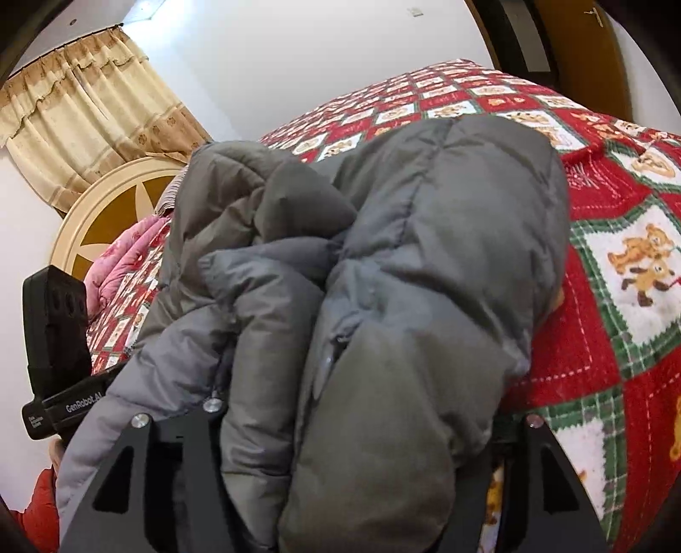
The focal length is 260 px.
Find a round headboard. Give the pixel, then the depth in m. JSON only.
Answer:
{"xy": [119, 213], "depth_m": 1.255}

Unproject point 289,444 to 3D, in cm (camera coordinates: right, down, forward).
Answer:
(-1.3, 4.7, 7.0)

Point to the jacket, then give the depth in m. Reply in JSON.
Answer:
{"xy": [404, 277], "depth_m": 0.072}

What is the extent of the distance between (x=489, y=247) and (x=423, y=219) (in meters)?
0.023

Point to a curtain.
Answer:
[85, 115]

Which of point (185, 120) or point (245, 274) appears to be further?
point (185, 120)

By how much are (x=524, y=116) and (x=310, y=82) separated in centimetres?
204.9

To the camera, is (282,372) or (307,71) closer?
(282,372)

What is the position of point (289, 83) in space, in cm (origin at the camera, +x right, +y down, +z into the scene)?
(-34.1, -168.2, 160.6)

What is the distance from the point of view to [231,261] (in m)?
0.099

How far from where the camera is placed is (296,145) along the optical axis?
20.93 inches

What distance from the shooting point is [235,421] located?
0.232 ft

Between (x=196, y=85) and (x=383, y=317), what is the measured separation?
107.02 inches

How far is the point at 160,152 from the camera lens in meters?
1.459

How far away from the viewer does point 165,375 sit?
3.93 inches

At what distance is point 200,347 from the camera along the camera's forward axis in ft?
0.350

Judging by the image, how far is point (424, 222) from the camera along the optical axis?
0.076m

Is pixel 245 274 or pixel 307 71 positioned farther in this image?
pixel 307 71

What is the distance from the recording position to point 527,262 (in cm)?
6.6

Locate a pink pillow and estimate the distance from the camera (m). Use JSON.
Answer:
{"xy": [124, 264], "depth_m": 0.820}
